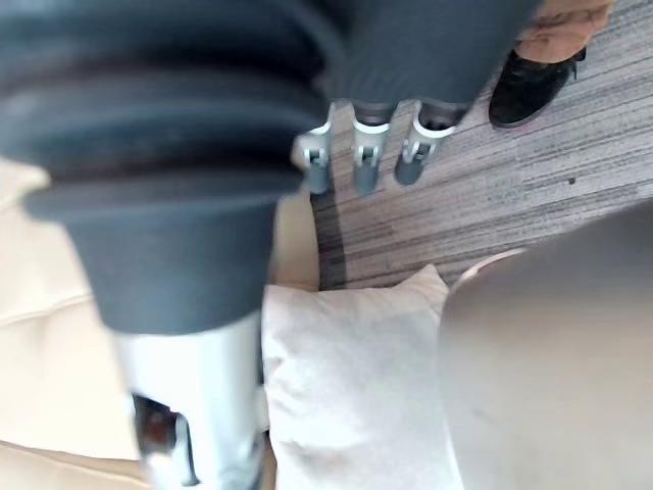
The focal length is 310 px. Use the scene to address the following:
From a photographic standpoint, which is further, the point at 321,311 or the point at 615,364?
the point at 321,311

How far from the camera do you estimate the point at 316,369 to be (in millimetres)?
305

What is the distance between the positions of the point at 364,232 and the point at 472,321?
20.84 inches

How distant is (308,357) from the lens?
12.05 inches

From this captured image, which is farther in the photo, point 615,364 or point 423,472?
point 423,472

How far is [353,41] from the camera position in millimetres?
65

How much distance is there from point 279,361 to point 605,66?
65.4cm

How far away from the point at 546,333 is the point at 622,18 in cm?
71.1

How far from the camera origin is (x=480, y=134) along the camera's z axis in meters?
0.54

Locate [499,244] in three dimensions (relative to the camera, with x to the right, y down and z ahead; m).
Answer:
(0.296, -0.020, 0.503)

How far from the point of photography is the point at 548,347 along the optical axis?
0.216ft

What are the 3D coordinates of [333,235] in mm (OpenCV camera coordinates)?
(31, -44, 636)

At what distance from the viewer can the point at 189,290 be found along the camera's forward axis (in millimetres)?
63

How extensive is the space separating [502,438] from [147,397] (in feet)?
0.28

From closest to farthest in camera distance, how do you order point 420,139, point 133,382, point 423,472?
point 133,382 < point 420,139 < point 423,472

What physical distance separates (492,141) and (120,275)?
614 mm

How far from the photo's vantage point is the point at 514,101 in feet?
1.65

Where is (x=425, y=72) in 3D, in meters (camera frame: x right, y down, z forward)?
(0.027, -0.046, 0.077)

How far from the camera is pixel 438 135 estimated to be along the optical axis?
0.13 meters

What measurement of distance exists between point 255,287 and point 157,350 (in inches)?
0.99

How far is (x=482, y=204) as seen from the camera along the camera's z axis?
522 millimetres

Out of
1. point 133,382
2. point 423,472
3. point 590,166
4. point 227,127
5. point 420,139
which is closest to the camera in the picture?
point 227,127

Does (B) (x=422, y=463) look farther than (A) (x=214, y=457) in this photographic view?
Yes
